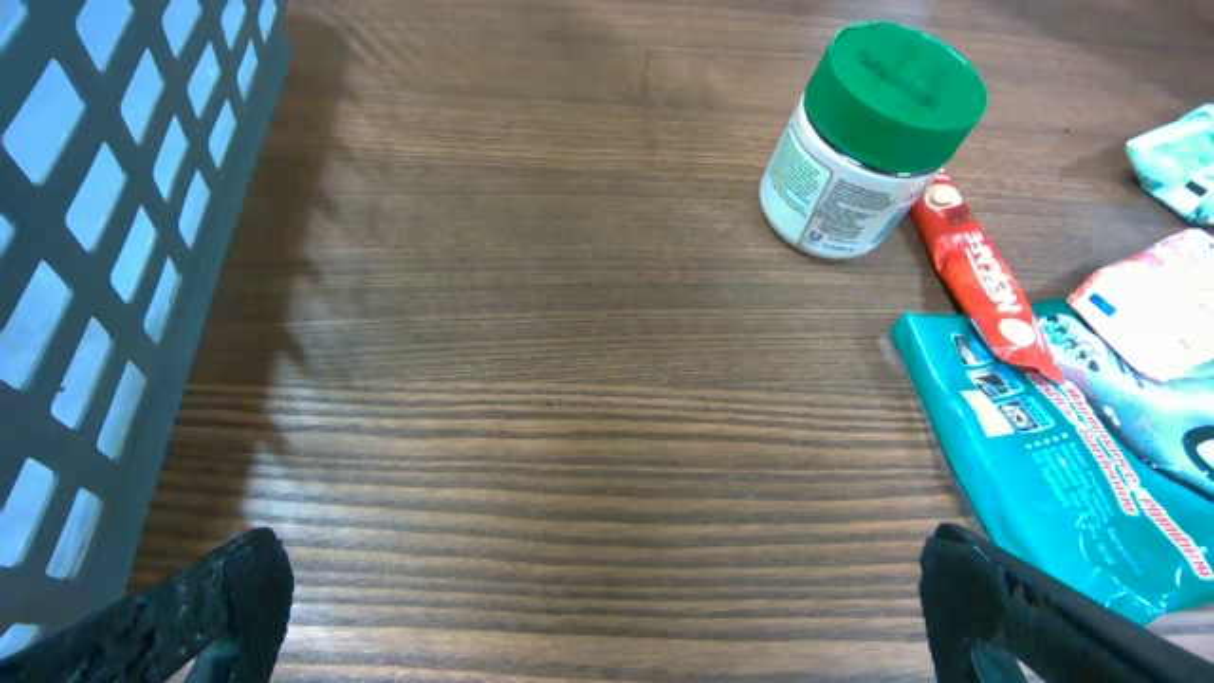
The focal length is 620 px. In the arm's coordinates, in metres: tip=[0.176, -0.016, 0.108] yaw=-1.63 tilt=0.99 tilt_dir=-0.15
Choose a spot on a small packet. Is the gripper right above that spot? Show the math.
Small packet: pixel (1144, 302)
Where the gripper would land: (558, 632)
Error right in the image: about 0.252 m
Error up in the image: about 0.133 m
Image right, in the arm's axes = (cos(yaw), sin(yaw)) = (cos(-1.63), sin(-1.63)) = (-0.059, -0.998)
Image up, in the arm's axes = (-sin(yaw), cos(yaw)) = (0.998, -0.059)
Move = error right * image right + error up * image up = 0.252 * (-0.059, -0.998) + 0.133 * (0.998, -0.059) = (0.118, -0.259) m
Target = tip + move = (0.176, -0.016) + (0.118, -0.259) = (0.294, -0.275) m
Length of the move = sqrt(0.118^2 + (-0.259)^2) = 0.285 m
Lined up (within 0.02 m)? 0.285 >= 0.02, so no
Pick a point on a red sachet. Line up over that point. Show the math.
Red sachet: pixel (968, 258)
Where the gripper would land: (558, 632)
Error right in the image: about 0.186 m
Error up in the image: about 0.161 m
Image right, in the arm's axes = (cos(yaw), sin(yaw)) = (cos(-1.63), sin(-1.63)) = (-0.059, -0.998)
Image up, in the arm's axes = (-sin(yaw), cos(yaw)) = (0.998, -0.059)
Move = error right * image right + error up * image up = 0.186 * (-0.059, -0.998) + 0.161 * (0.998, -0.059) = (0.150, -0.195) m
Target = tip + move = (0.176, -0.016) + (0.150, -0.195) = (0.326, -0.211) m
Length of the move = sqrt(0.150^2 + (-0.195)^2) = 0.246 m
Already lined up (within 0.02 m)? 0.246 >= 0.02, so no
